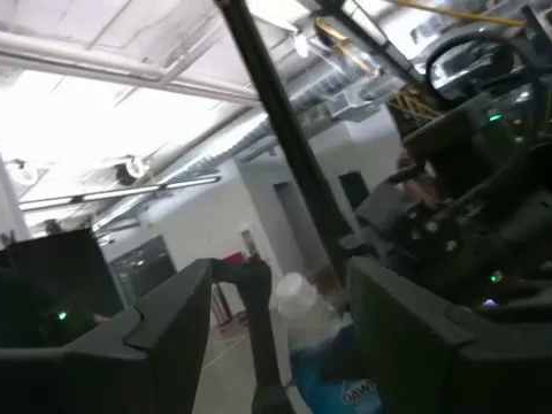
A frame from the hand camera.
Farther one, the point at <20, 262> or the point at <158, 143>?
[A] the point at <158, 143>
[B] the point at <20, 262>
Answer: A
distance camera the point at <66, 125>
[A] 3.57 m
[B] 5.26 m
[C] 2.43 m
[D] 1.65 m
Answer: A
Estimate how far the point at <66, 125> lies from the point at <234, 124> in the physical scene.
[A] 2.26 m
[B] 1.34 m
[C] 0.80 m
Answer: A
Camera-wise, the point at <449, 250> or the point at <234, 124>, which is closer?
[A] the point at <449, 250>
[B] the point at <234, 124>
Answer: A
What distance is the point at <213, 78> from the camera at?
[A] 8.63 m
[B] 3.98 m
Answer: B
